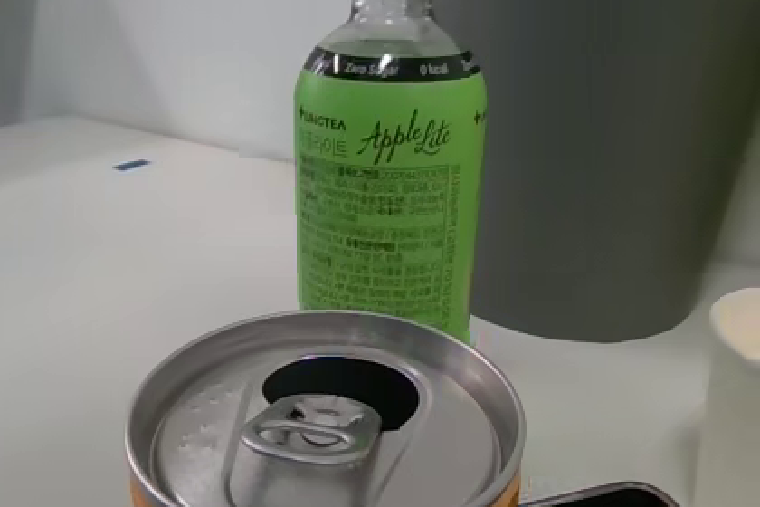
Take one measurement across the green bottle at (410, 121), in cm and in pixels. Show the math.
Real size ~ 5.8 cm
Edges: (295, 113), (483, 126)
Apparent size = sqrt((483 - 295)**2 + (126 - 113)**2) = 188 px
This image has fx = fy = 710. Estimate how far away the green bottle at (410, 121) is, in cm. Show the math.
Distance = focal length * real size / apparent size = 710 * 5.8 / 188 = 21.9 cm
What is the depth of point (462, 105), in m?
0.210
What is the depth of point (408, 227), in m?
0.220
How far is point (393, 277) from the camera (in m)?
0.227
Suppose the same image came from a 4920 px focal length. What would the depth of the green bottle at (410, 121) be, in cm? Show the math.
Distance = focal length * real size / apparent size = 4920 * 5.8 / 188 = 151.8 cm
